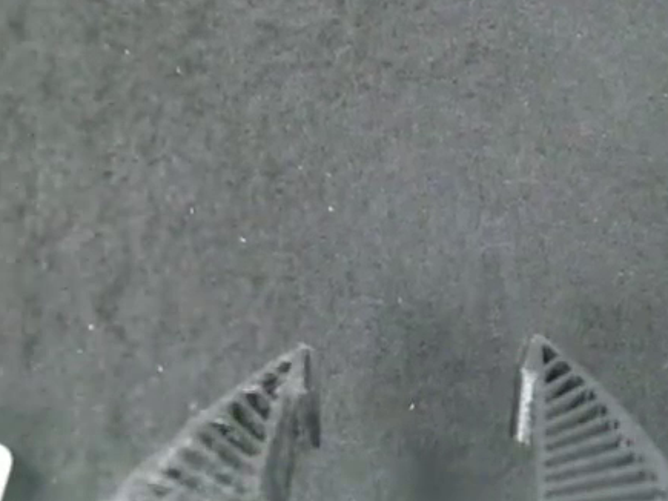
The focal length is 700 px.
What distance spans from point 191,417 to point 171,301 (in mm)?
26

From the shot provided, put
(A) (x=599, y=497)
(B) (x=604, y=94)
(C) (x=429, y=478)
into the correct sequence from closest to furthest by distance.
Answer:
(A) (x=599, y=497) < (C) (x=429, y=478) < (B) (x=604, y=94)

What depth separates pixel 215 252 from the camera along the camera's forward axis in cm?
16.2

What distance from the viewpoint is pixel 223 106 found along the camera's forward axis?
0.560 ft

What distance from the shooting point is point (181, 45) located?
0.175 meters

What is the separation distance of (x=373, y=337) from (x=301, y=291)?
0.019 metres

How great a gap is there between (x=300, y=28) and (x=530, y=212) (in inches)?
2.84

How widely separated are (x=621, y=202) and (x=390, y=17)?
0.072 meters

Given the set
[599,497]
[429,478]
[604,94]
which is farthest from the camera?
[604,94]

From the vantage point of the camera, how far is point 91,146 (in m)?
0.170

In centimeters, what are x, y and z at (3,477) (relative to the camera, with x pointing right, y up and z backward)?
(-7.0, -4.8, -15.2)

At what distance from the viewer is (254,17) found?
0.579 feet

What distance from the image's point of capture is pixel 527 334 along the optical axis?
0.154 meters

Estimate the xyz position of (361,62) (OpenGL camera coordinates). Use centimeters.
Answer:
(0.7, 4.6, -17.2)

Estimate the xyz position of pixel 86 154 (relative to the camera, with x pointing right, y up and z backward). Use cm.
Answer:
(-5.8, 2.2, -16.9)

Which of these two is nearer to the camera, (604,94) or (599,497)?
(599,497)

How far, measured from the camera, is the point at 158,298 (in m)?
0.160

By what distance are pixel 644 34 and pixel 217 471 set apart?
5.72 inches

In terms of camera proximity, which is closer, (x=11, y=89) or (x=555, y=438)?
(x=555, y=438)

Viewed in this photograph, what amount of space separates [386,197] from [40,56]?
3.57 inches

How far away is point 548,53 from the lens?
0.560 ft

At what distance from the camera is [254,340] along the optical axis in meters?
0.156
